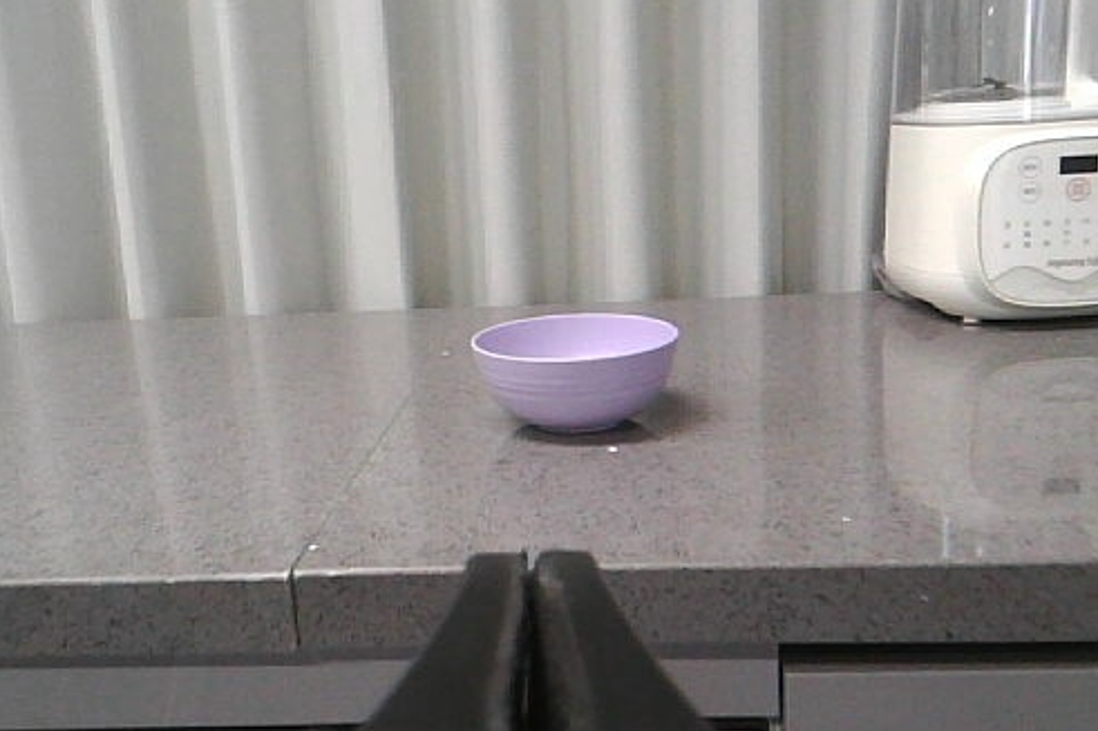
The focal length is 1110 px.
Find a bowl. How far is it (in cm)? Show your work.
Position in the image: (566, 369)
Edge pixels: (481, 373), (667, 373)
Size in the image = 667 - 481 = 186 px
Real size ≈ 11.4 cm
Distance from the camera = focal length · real size / size in the image = 1110 · 11.4 / 186 = 68.0 cm
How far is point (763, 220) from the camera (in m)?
1.103
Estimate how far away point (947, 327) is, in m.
0.933
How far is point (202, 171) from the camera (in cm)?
117.2
